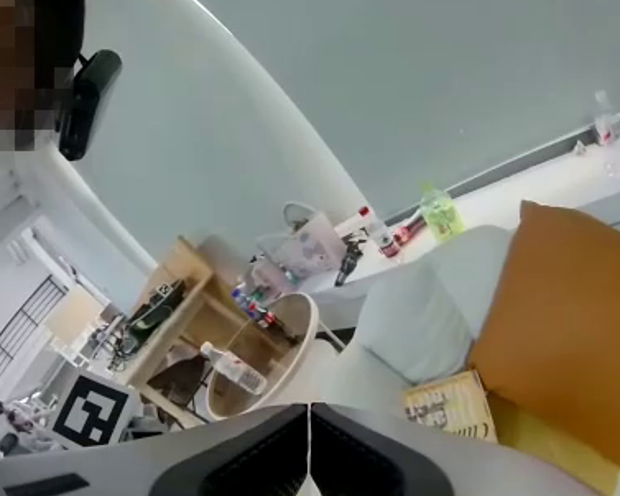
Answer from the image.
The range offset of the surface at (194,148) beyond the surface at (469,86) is 55 cm.
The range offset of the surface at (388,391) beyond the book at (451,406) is 9 cm.
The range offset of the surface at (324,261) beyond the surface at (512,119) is 54 cm.
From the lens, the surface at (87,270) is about 258 cm away.
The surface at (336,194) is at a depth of 110 cm.
